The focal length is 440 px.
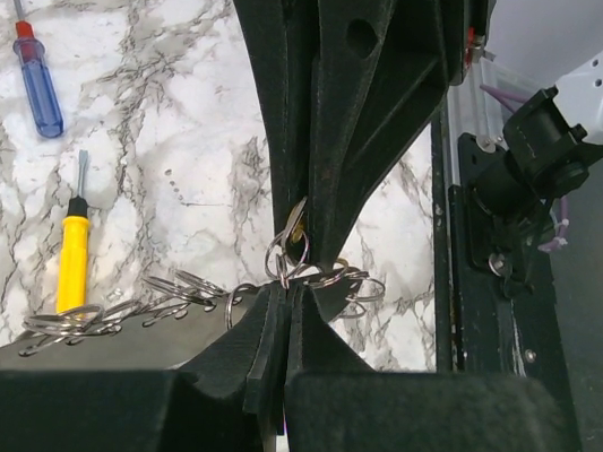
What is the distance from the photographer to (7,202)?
0.334m

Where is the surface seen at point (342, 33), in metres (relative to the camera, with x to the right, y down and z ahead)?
(0.010, -0.048, 0.110)

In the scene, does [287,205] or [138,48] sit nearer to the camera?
[287,205]

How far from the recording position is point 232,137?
44.1 cm

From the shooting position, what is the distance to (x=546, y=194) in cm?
43.3

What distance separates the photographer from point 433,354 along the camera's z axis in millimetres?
396

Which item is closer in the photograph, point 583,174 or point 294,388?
point 294,388

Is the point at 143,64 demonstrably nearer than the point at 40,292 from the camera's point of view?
No

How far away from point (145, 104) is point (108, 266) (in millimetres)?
171

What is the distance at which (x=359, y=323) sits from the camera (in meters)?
0.385

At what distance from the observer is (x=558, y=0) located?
0.614m

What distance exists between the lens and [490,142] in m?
0.581

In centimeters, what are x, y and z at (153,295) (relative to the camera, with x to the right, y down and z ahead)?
(-11.2, 5.3, 33.6)

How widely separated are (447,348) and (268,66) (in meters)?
0.354

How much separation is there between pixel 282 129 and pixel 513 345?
39.4 cm

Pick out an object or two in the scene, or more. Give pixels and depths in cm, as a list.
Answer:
- blue-and-red screwdriver [37, 72]: 37.9 cm
- yellow-handled screwdriver [74, 259]: 31.4 cm

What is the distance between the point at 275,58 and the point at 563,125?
0.364 m

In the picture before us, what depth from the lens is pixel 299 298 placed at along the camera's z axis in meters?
0.125
